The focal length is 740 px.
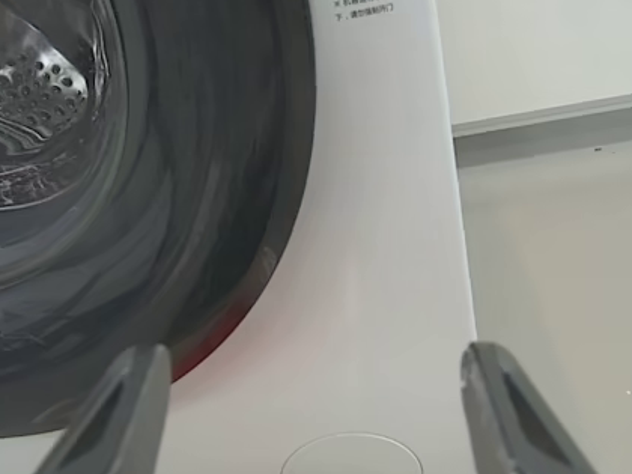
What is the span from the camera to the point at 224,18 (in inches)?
15.19

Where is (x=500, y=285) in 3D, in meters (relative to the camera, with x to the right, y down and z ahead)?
(0.221, 0.057, 0.884)

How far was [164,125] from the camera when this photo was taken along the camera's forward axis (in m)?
0.42

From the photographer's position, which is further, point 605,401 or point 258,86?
point 605,401

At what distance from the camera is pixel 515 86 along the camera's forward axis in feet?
3.45

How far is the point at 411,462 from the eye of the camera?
0.55 meters

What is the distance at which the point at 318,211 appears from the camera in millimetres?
455

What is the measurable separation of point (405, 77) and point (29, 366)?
11.38 inches

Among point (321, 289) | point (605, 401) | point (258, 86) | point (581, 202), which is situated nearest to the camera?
point (258, 86)

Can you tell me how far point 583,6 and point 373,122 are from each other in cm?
68.9

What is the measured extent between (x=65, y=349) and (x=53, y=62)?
170 millimetres

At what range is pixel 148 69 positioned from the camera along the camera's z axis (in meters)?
0.41

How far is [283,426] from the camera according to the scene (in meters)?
0.54

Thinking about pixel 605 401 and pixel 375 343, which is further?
pixel 605 401

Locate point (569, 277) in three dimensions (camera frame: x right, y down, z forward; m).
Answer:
(0.296, 0.047, 0.861)

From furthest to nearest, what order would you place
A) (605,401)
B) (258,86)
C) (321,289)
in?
(605,401), (321,289), (258,86)

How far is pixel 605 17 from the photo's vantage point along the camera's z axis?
1.01 metres

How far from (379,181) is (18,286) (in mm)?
232

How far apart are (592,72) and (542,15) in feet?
0.35

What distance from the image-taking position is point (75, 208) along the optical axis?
45.9 centimetres

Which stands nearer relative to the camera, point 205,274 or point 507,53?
point 205,274

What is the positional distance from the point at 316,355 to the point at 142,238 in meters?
0.14

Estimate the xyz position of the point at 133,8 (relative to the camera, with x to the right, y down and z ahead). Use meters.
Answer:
(-0.091, -0.113, 0.397)
